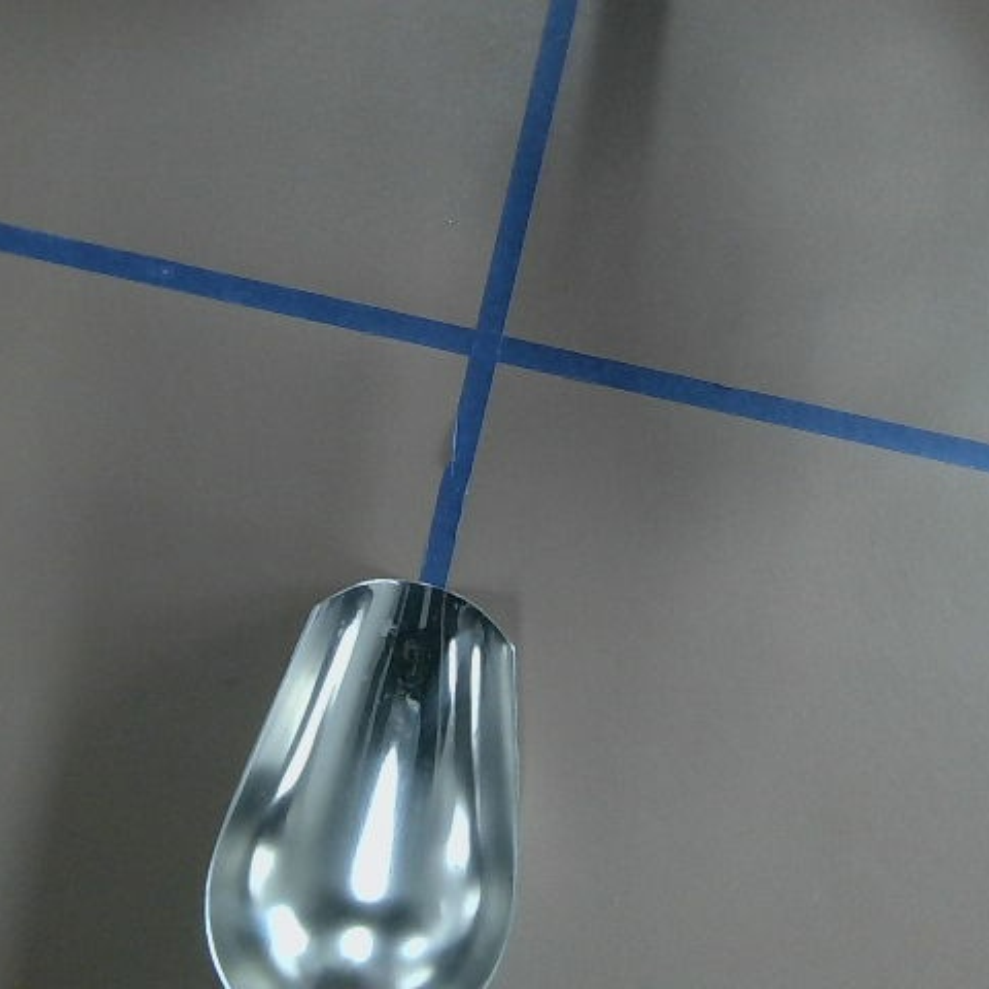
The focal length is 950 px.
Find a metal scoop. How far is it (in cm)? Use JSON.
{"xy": [363, 864], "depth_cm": 30.6}
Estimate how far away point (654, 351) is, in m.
0.346
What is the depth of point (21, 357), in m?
0.338
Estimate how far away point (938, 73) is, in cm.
35.2
